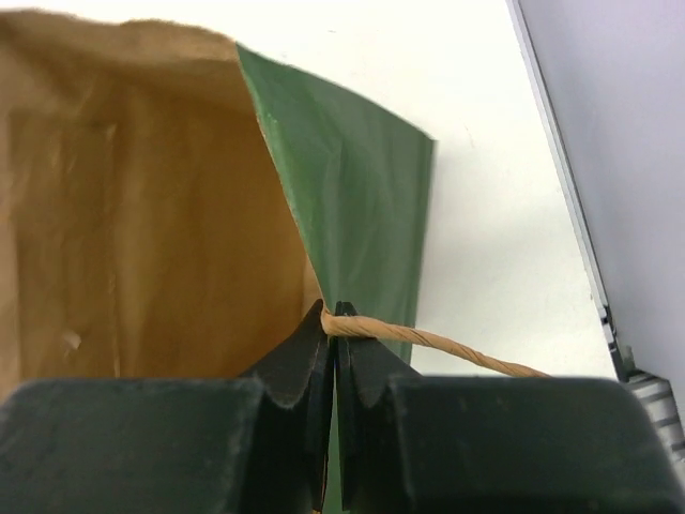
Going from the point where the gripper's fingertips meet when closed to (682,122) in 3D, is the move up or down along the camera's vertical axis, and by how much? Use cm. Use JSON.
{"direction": "up", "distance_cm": 12.3}

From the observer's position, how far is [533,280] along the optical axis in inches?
17.42

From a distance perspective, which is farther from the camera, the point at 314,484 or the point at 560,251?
the point at 560,251

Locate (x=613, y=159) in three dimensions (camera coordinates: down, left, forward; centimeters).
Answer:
(-9.6, -27.3, 41.6)

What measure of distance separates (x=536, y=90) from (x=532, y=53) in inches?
1.61

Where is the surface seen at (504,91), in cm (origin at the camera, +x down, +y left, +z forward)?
(-16.9, -16.9, 43.0)

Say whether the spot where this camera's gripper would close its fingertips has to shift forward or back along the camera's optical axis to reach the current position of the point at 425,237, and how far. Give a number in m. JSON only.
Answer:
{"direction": "forward", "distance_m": 0.291}

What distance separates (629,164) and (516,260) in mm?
138

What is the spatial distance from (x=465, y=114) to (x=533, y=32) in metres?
0.117

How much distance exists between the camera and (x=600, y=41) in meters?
0.379

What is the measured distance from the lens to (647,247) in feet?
1.365

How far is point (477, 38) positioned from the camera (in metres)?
0.427

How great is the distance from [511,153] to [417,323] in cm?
20.2

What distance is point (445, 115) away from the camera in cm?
43.2

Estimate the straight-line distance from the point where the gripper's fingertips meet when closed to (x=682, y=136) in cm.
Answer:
34.8

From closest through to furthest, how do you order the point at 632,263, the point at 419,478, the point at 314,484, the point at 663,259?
1. the point at 419,478
2. the point at 314,484
3. the point at 663,259
4. the point at 632,263

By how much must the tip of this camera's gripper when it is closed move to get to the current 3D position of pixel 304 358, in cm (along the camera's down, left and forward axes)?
(0.3, 0.5, -5.9)

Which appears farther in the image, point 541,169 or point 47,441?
point 541,169

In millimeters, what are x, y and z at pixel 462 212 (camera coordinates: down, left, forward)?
(-45, -128, 439)

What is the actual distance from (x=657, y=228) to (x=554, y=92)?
17.1 cm

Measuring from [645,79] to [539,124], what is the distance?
99mm

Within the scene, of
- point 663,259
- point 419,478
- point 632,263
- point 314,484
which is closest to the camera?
point 419,478

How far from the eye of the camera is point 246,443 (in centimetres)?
3.1

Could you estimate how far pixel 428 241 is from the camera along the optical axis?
1.446 feet

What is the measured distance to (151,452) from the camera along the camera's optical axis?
29 mm

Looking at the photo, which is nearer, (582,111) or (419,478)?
(419,478)

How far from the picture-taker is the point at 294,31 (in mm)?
429
